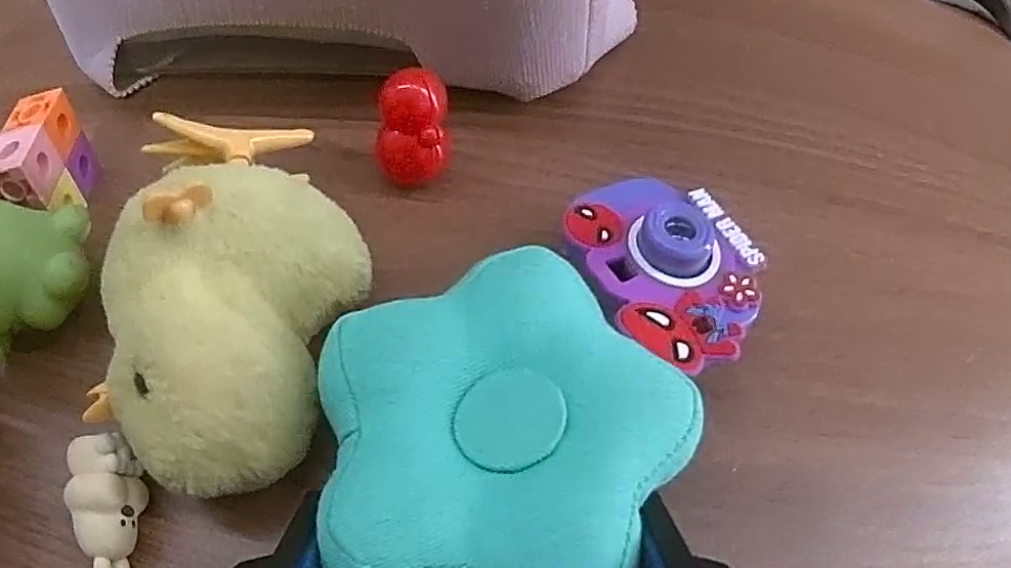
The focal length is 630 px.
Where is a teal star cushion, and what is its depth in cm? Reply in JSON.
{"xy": [500, 428], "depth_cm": 11.0}
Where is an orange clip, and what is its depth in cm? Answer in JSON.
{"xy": [223, 143], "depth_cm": 14.5}
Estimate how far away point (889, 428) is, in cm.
14.8
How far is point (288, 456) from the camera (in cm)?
12.2
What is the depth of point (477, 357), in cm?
11.8
